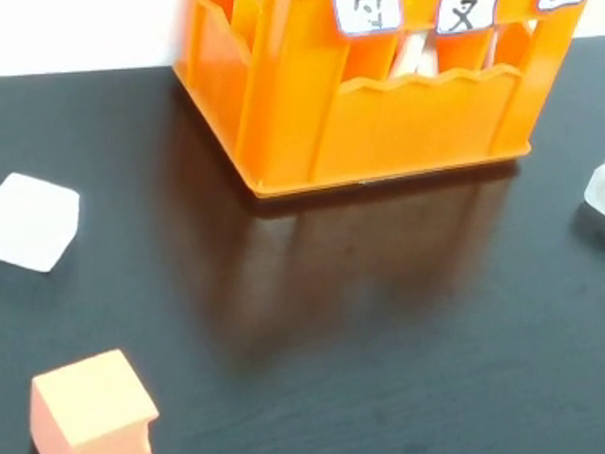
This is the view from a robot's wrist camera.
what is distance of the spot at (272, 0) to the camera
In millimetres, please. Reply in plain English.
Roughly 494 millimeters from the viewpoint.
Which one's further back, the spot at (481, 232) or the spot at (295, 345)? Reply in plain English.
The spot at (481, 232), it's more distant.
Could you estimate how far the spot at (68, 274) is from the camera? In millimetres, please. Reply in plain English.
491 millimeters.
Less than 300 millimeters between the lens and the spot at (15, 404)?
No.
